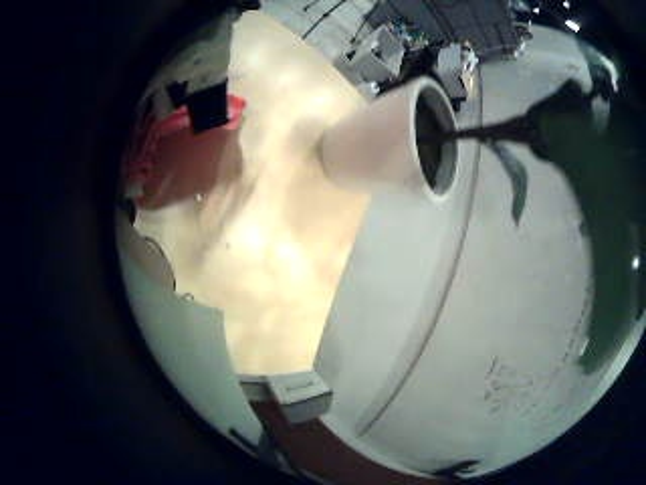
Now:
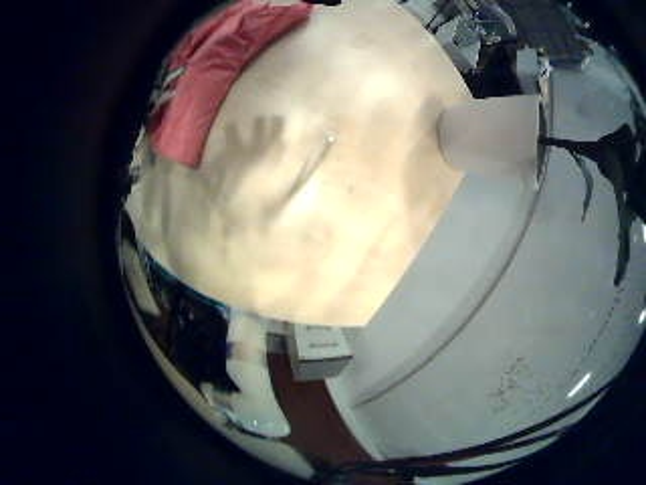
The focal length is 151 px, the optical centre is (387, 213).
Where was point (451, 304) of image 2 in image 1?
[406, 323]
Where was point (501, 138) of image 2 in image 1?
[371, 150]
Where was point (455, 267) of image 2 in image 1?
[401, 285]
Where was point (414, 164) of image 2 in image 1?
[295, 200]
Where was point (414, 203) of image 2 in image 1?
[309, 239]
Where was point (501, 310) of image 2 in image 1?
[459, 319]
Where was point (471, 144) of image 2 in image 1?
[346, 165]
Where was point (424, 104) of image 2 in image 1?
[298, 128]
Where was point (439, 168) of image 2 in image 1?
[332, 196]
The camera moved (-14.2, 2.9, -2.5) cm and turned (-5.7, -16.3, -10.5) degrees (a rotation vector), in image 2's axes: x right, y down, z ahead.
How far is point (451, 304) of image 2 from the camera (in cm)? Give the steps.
Same point in image 1: (406, 323)
Lens distortion: too large to triangulate
Depth ~ 66.0 cm
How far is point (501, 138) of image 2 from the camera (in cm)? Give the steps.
Same point in image 1: (371, 150)
Lens distortion: too large to triangulate
Depth ~ 19.5 cm
